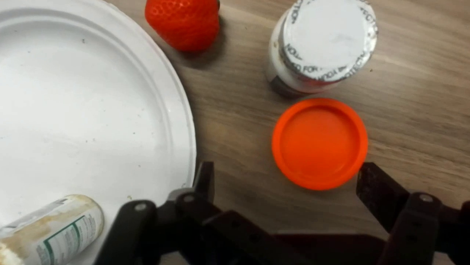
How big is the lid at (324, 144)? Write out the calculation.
True size ≈ 5.1 cm
Edges: (271, 144), (367, 144)
Size in the image = 367 − 271 = 96 px
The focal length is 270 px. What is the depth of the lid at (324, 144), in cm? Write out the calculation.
Distance from the camera = focal length × true size / size in the image = 270 × 5.1 / 96 = 14.3 cm
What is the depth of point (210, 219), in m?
0.094
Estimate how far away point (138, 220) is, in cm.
9.8
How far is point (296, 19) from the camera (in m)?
0.112
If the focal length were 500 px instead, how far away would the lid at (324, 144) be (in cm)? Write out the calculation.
Distance from the camera = focal length × true size / size in the image = 500 × 5.1 / 96 = 26.6 cm
